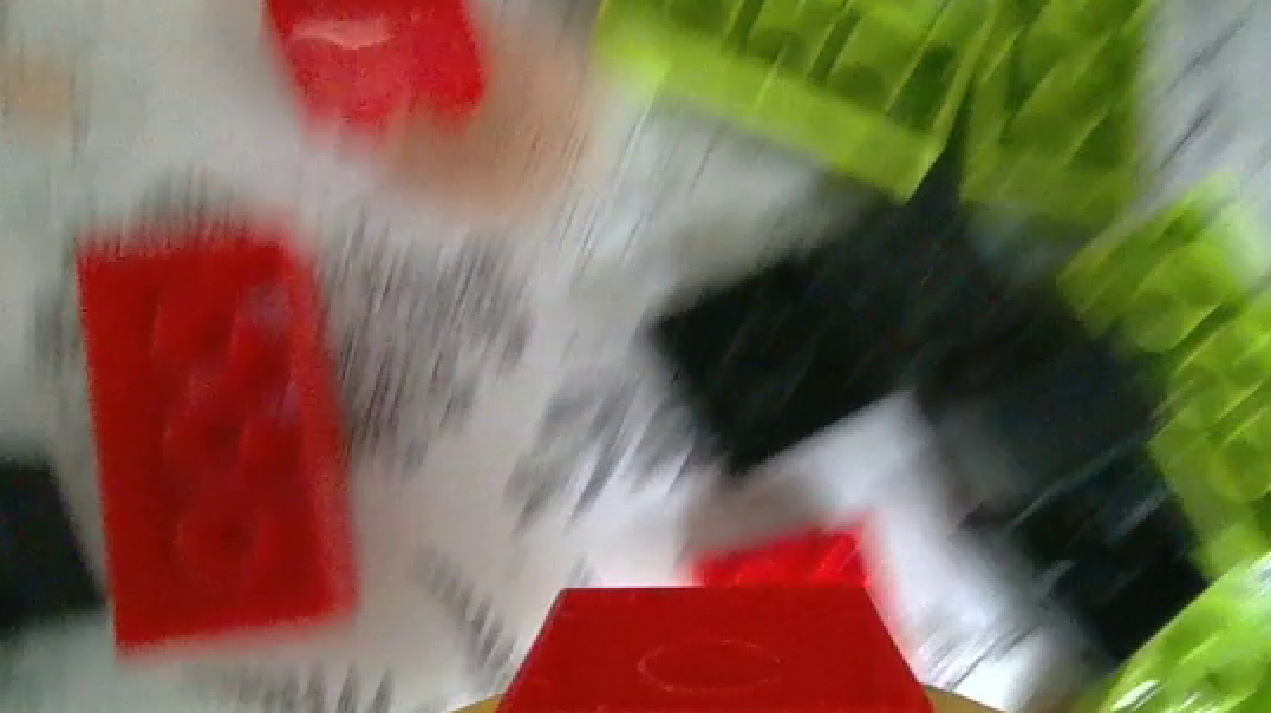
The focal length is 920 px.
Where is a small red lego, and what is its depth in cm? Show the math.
Location: (211, 376)
Endpoints: (197, 236), (237, 628)
Size in the image = sqrt((237 - 197)**2 + (628 - 236)**2) = 394 px
Real size ~ 6.1 cm
Distance = focal length * real size / size in the image = 920 * 6.1 / 394 = 14.2 cm
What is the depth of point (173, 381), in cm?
14.2
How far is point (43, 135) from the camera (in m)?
0.164
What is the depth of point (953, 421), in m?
0.156
